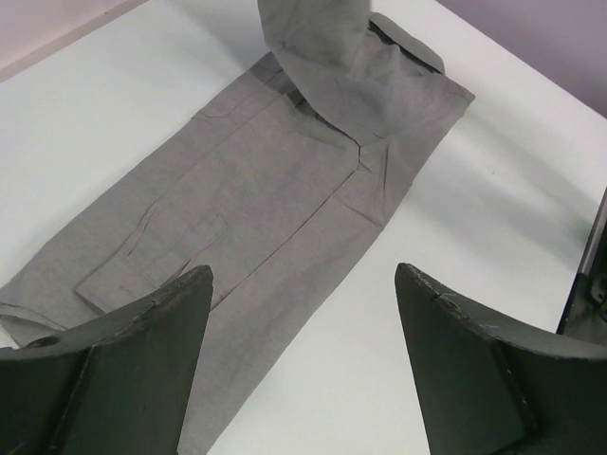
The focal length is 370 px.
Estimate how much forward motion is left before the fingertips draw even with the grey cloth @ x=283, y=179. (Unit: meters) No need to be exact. 0.24 meters
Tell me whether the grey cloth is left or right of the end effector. left
